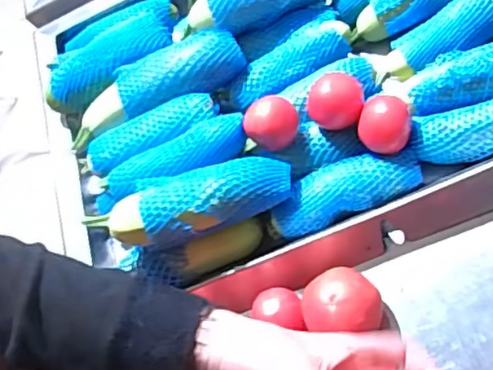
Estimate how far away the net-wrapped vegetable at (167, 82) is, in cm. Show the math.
Opposite edges: (81, 118), (241, 49)
Real size ~ 22.8 cm
Apparent size = sqrt((241 - 81)**2 + (118 - 49)**2) = 174 px
Focal length ~ 580 px
Distance from the camera = focal length * real size / apparent size = 580 * 22.8 / 174 = 76.0 cm
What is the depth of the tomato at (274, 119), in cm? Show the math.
Opposite edges: (241, 122), (300, 122)
Real size ~ 7.1 cm
Apparent size = 300 - 241 = 59 px
Distance from the camera = focal length * real size / apparent size = 580 * 7.1 / 59 = 69.8 cm
